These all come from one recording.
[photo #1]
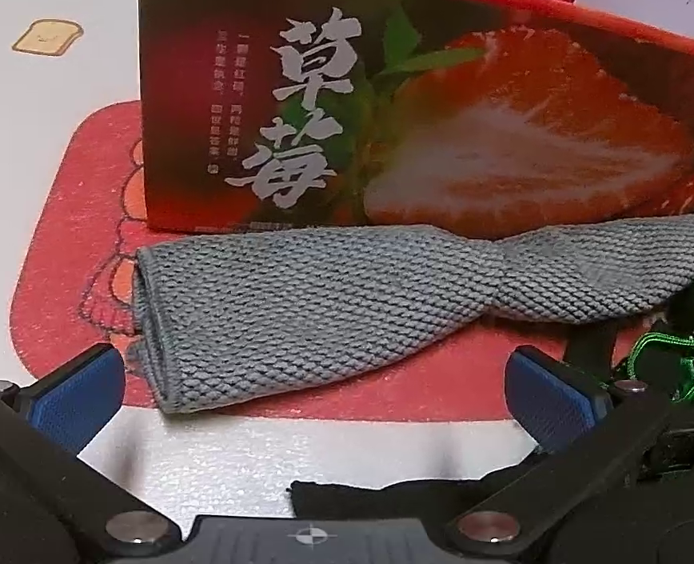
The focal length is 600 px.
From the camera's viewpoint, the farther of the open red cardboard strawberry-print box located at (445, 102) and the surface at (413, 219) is the surface at (413, 219).
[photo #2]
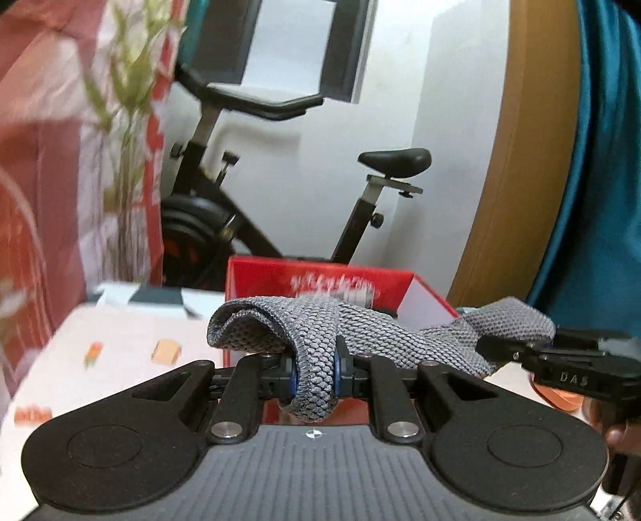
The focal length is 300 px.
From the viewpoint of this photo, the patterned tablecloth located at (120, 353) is 0.350 m away.
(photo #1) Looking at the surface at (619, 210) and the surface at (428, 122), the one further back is the surface at (619, 210).
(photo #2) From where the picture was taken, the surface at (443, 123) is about 0.923 m away.
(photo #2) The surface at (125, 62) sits 0.372 m from the camera.
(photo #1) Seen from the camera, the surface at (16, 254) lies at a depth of 0.224 m.
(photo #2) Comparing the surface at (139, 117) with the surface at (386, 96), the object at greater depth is the surface at (386, 96).
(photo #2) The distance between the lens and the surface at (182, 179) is 0.834 m.
